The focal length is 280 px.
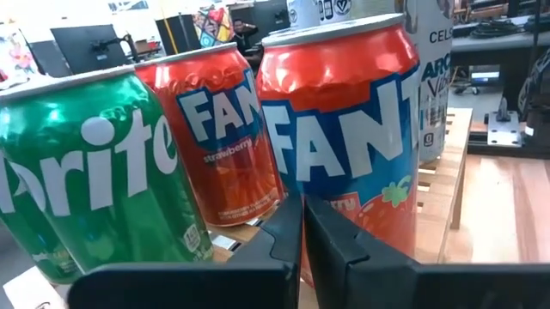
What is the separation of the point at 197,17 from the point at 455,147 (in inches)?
227.29

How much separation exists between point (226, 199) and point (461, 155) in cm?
20.1

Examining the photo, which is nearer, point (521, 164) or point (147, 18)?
point (521, 164)

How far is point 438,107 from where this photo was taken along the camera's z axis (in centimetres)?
21.6

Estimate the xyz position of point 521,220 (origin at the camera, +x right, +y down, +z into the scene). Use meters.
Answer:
(0.330, 0.086, 0.373)

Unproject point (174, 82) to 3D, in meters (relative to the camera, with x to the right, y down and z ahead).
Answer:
(-0.058, -0.042, 0.157)

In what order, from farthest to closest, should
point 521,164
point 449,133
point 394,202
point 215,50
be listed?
point 521,164
point 449,133
point 215,50
point 394,202

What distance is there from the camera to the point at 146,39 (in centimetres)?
479.3

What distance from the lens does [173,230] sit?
135 mm

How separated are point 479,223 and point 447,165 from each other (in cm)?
22.7

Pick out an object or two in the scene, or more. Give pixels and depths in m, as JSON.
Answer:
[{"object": "strawberry Fanta can", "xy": [218, 129], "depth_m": 0.168}, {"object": "Sprite can", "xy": [94, 172], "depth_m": 0.108}]

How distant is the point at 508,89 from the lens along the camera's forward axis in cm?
70.1

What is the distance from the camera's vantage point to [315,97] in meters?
0.090

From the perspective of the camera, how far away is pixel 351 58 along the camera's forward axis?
0.087 meters

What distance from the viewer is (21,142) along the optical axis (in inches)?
3.98

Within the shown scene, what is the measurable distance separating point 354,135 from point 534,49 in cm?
86.3

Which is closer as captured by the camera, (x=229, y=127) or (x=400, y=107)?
(x=400, y=107)

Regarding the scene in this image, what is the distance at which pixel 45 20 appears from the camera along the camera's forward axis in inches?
152.50
